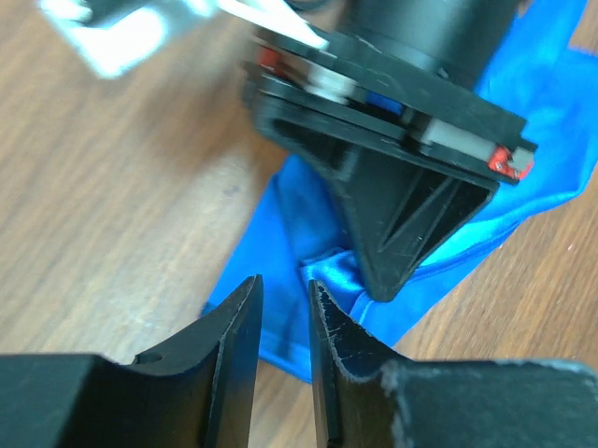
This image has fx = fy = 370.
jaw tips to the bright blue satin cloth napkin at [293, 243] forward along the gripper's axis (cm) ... 4.0
